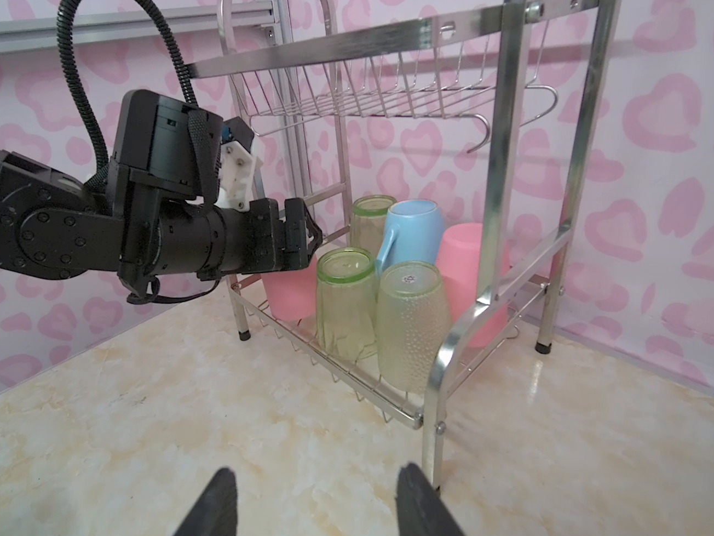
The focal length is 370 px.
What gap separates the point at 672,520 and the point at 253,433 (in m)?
0.36

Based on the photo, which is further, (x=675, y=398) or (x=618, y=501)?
(x=675, y=398)

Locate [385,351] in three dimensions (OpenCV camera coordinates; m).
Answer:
(0.025, 0.075, 0.353)

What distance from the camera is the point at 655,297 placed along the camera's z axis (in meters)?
0.44

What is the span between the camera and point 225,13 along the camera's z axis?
0.38 m

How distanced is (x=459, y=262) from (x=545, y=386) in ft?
0.56

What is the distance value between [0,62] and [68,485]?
1.626 ft

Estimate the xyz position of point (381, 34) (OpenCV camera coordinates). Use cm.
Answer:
(1.1, -10.8, 18.8)

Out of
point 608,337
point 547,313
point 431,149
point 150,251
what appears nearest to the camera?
point 150,251

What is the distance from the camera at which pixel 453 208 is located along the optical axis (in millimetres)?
577

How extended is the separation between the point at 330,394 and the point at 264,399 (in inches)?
3.11

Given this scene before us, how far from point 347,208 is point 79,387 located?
1.498 ft

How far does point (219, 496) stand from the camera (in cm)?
7.7

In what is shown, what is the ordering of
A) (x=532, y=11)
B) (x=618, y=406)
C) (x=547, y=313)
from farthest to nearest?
1. (x=547, y=313)
2. (x=618, y=406)
3. (x=532, y=11)

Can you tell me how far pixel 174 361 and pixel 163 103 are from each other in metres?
0.35

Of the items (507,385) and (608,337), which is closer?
(507,385)

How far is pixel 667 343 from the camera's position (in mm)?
448

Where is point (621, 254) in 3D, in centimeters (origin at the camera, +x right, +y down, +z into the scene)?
(28.9, -1.4, 44.8)

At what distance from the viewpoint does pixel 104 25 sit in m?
0.47

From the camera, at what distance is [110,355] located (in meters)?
0.50

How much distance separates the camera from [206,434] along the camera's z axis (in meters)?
0.38

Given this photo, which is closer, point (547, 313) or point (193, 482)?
point (193, 482)

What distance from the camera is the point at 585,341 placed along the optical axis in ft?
1.61
